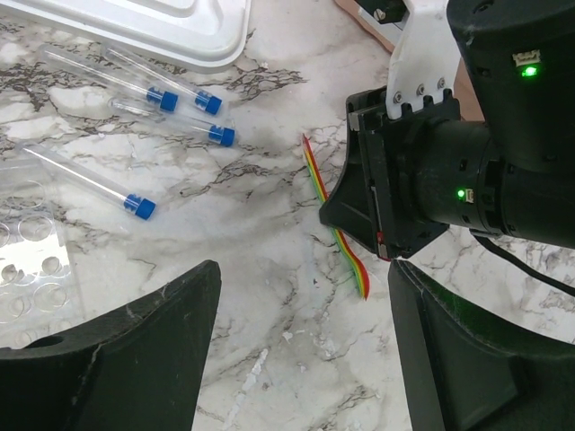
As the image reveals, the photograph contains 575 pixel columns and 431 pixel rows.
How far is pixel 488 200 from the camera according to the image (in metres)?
0.170

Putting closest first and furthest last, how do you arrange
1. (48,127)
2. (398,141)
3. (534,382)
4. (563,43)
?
(534,382), (563,43), (398,141), (48,127)

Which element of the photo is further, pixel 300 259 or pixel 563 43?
pixel 300 259

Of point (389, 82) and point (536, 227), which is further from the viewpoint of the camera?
point (389, 82)

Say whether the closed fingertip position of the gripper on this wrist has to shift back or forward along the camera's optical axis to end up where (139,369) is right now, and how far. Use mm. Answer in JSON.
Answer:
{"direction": "back", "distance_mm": 66}

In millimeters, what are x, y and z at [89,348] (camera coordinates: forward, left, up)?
(70, 34, -23)

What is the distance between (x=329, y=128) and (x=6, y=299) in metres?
0.252

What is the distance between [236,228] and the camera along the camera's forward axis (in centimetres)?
29.3

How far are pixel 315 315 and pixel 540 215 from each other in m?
0.189

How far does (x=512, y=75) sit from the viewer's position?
0.358ft

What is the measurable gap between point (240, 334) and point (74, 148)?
166 mm

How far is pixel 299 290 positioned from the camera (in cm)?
30.2

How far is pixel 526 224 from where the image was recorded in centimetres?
16.1

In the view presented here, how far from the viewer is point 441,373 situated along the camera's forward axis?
0.084 m

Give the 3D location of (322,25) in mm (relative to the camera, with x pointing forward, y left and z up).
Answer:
(348, -32, 171)

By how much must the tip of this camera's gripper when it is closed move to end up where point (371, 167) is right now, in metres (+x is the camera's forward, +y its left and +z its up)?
(0.058, -0.038, 0.047)

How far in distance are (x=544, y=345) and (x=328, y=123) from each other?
288 millimetres

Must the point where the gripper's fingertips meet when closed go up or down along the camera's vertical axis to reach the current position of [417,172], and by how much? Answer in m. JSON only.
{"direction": "up", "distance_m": 0.043}

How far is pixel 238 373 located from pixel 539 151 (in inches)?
9.25

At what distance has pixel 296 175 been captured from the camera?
1.039 ft

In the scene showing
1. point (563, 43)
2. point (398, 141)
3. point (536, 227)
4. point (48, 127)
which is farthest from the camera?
point (48, 127)

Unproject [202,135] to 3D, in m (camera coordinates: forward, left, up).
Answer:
(0.294, 0.061, 0.059)

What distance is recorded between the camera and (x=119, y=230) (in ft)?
0.869

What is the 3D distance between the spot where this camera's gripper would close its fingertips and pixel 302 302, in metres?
0.160

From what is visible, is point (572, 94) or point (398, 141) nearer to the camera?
point (572, 94)

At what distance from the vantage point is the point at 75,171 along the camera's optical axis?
0.260m

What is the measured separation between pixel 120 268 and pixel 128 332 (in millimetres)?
194
